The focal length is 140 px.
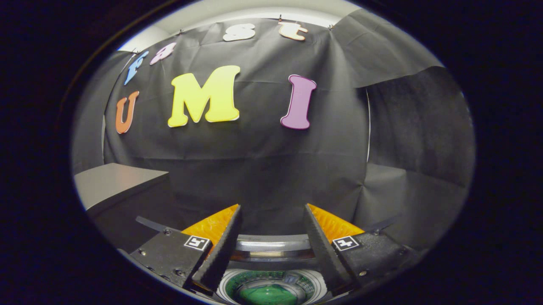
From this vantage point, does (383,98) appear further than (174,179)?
No

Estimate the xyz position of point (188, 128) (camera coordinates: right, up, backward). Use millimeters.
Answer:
(-396, 136, -519)

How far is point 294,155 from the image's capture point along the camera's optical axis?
24.61 inches

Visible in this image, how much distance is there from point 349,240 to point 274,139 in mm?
552

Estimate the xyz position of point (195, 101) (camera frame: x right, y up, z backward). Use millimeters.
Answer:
(-357, 272, -488)

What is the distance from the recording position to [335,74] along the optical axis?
0.532 metres

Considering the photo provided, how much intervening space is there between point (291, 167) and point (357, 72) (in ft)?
2.174

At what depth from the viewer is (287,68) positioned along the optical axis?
0.524 m

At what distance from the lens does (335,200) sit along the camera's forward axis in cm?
60.3

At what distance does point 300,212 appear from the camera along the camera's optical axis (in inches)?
26.91

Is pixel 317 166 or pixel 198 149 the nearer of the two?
pixel 198 149

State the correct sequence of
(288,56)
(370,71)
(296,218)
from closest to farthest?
(370,71) → (288,56) → (296,218)

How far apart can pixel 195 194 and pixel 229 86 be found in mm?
621

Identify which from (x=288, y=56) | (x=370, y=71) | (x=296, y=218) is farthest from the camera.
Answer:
(x=296, y=218)

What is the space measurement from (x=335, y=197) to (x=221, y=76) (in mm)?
852

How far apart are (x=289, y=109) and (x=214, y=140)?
0.362 m

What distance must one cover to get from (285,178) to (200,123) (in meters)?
0.489

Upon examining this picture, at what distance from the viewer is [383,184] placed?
0.439 m

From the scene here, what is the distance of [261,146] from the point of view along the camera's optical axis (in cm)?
59.4

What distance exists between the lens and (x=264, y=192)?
2.104 feet

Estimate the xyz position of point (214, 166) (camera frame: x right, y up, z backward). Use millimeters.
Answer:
(-276, -66, -580)

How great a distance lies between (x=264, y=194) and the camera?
0.643m
